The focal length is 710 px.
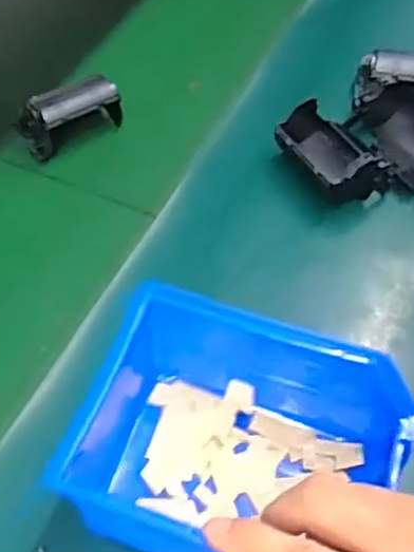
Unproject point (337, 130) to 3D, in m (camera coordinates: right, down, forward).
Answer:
(0.091, -0.102, 0.498)

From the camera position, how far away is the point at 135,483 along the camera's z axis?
0.346 meters

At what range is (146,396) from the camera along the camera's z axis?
376 millimetres

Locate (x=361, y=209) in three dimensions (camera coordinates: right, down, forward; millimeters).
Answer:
(102, -44, 474)

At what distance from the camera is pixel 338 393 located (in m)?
0.355

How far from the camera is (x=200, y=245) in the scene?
0.447 meters

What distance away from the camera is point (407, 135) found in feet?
1.627

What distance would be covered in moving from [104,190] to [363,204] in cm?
17.7

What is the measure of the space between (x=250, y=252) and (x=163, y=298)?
0.131 m

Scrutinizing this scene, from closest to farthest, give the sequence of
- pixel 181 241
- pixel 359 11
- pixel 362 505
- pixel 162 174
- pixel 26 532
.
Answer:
1. pixel 362 505
2. pixel 26 532
3. pixel 181 241
4. pixel 162 174
5. pixel 359 11

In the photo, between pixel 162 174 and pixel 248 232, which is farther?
pixel 162 174

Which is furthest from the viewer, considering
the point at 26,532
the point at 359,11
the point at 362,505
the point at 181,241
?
the point at 359,11

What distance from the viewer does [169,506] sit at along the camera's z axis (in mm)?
339

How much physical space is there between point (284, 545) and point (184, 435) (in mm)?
121

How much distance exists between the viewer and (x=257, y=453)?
0.362 metres

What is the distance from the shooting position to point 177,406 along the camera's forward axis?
0.372 m

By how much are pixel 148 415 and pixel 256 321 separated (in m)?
0.082

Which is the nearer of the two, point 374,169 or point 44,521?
point 44,521

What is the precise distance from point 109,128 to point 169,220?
12.3 centimetres

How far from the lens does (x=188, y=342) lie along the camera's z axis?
35.8cm

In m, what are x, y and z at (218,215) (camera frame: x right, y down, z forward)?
(0.007, -0.039, 0.456)

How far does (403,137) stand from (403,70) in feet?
0.151

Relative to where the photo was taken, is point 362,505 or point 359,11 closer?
point 362,505
